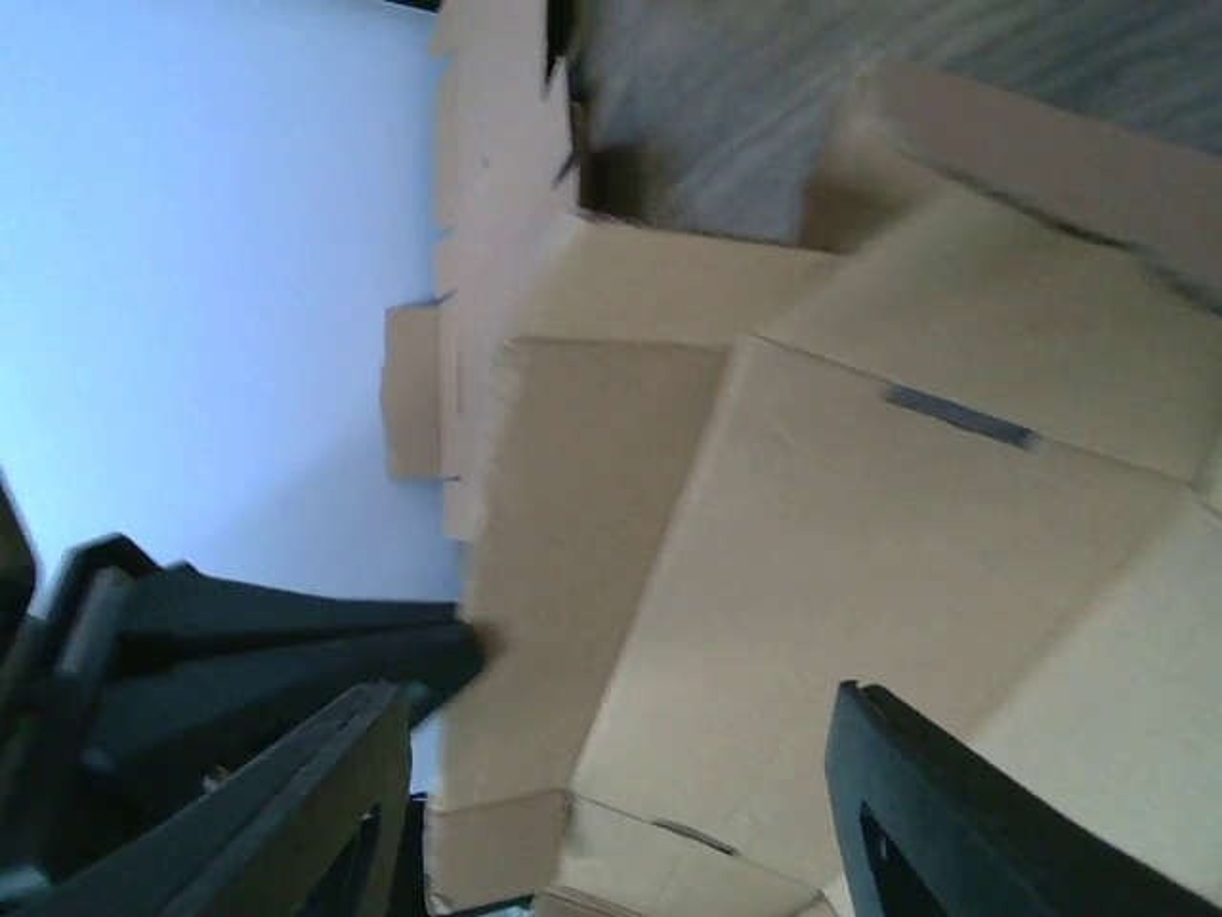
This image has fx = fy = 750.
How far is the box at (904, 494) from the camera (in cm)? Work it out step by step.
Real size ≈ 14.2 cm
Edge pixels: (487, 482), (1207, 503)
Size in the image = √((1207 - 487)² + (503 - 482)²) = 720 px
Distance from the camera = focal length · real size / size in the image = 750 · 14.2 / 720 = 14.8 cm
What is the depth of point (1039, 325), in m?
0.127
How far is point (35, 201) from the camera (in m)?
0.649
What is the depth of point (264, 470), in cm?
72.5
